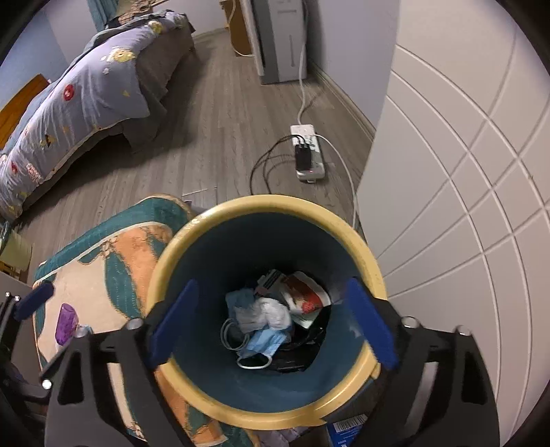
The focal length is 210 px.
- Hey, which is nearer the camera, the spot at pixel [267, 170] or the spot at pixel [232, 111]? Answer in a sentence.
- From the camera's viewpoint, the closer of the spot at pixel [267, 170] and the spot at pixel [232, 111] is the spot at pixel [267, 170].
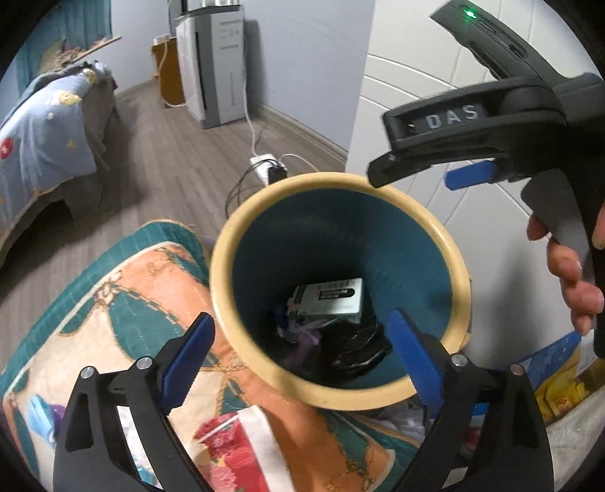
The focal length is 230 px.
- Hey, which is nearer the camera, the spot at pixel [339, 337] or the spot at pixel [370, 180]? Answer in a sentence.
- From the camera's viewpoint, the closer of the spot at pixel [339, 337] and the spot at pixel [370, 180] is the spot at pixel [370, 180].
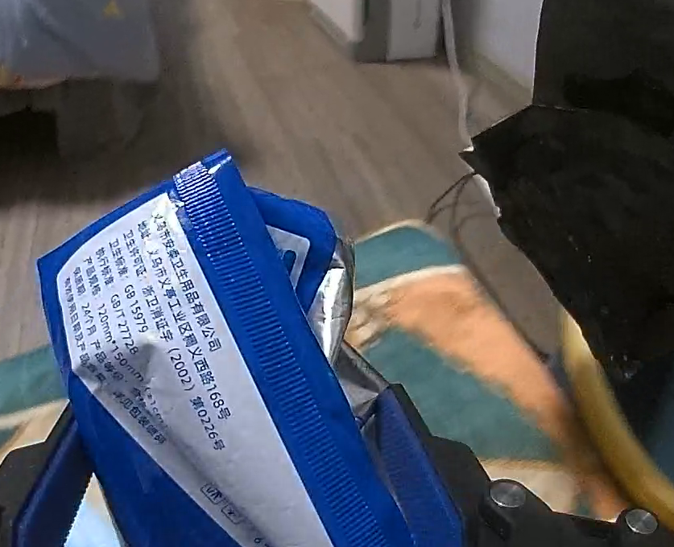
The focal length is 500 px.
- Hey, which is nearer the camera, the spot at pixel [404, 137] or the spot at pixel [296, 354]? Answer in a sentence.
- From the camera's viewpoint, the closer of the spot at pixel [404, 137] and the spot at pixel [296, 354] is the spot at pixel [296, 354].
